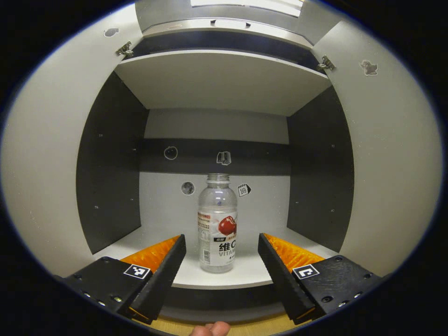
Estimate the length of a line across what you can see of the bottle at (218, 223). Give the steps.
Actual span ≈ 5.5 cm
Edges: (197, 223), (237, 223)
Apparent span = 237 − 197 = 40 px
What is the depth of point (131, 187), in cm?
33.6
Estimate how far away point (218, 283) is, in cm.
16.1
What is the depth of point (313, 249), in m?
0.248
